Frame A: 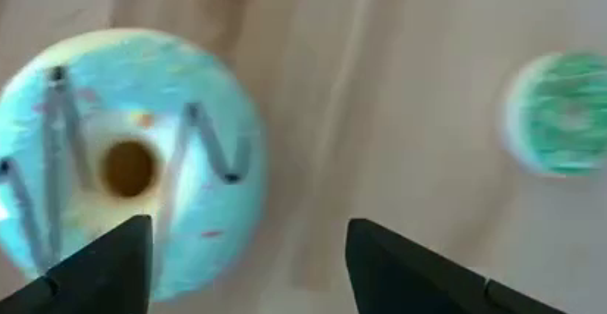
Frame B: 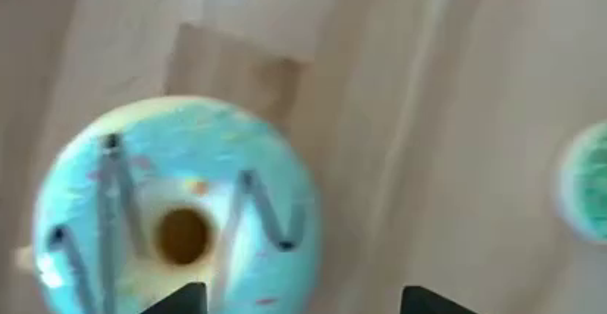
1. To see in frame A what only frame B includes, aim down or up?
Up
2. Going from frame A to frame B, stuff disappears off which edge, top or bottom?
Bottom
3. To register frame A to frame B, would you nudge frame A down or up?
Down
